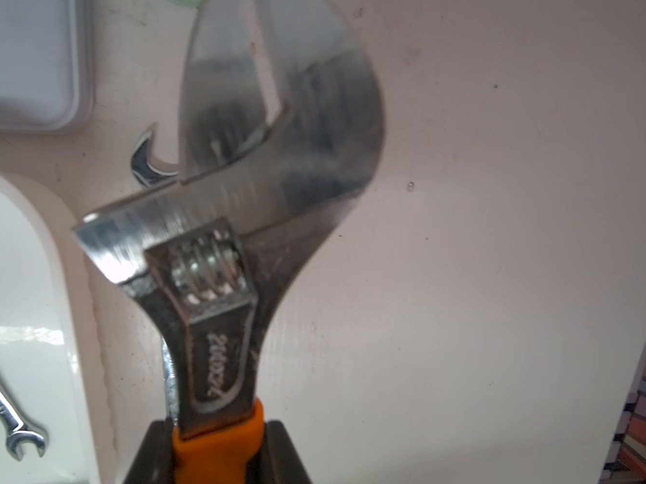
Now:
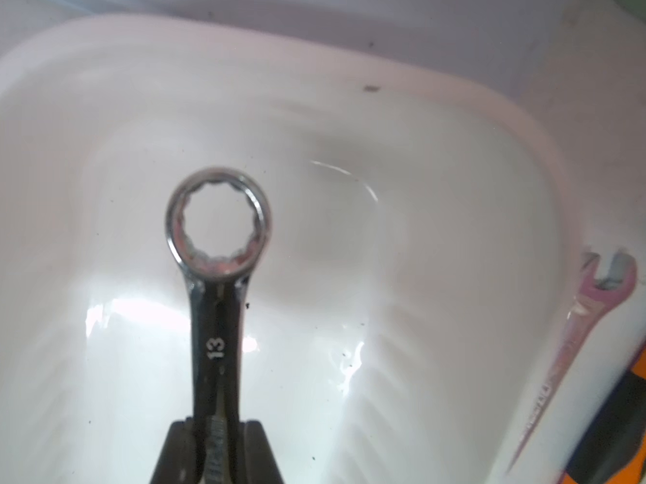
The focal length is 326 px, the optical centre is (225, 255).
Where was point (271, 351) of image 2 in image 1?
[46, 315]
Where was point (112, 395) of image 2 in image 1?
out of view
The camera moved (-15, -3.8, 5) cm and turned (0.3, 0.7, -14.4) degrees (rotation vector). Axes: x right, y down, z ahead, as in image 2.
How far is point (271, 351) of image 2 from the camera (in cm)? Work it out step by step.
Same point in image 1: (46, 315)
Lens distortion: small
With the camera's turn undone = (46, 315) rotated by (-0.3, -0.7, 14.4) degrees = (31, 270)
Parallax in x = 31 − 271 = -240 px
Pixels from centre = 31 − 225 = -194 px
Depth = (focal length × move right − pixels from centre × move ahead) / parallax = (326 × (-15) − (-194) × 5) / (-240) = (-4890 − (-970)) / (-240) = -3920 / (-240) = 16.3 cm
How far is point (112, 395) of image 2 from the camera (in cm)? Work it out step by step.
Same point in image 1: out of view, so can't triangulate
Estimated depth ≈ 16.2 cm
